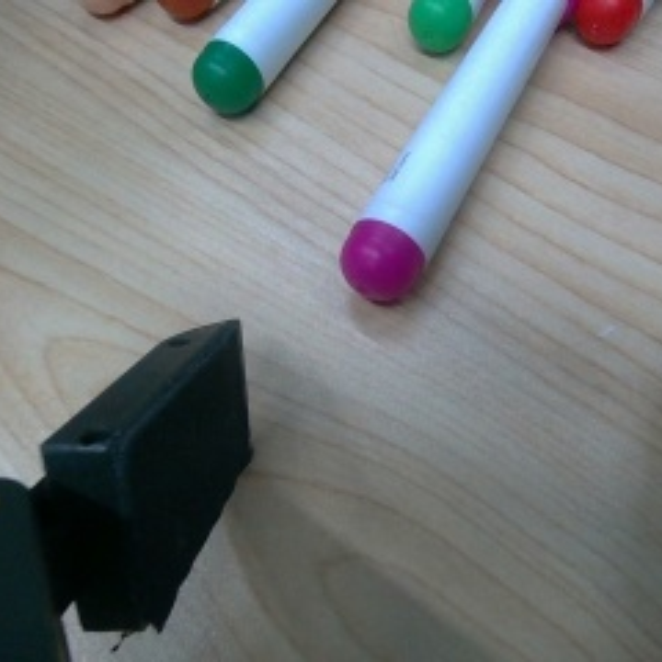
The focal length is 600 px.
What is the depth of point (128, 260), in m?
0.122
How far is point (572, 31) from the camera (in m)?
0.152
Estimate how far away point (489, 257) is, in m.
0.121
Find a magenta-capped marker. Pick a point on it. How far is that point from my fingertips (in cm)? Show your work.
Where the fingertips would meet: pixel (468, 365), depth ≈ 11.2 cm
Magenta-capped marker: pixel (445, 158), depth ≈ 11.6 cm
Ahead = object depth − fingertip depth = 11.6 − 11.2 = 0.4 cm
Right of the fingertips ≈ -0.4 cm
Down from the fingertips ≈ -4.0 cm
Distance = √(ahead² + right² + down²) = √(0.4² + (-0.4)² + (-4.0)²) = 4.0 cm
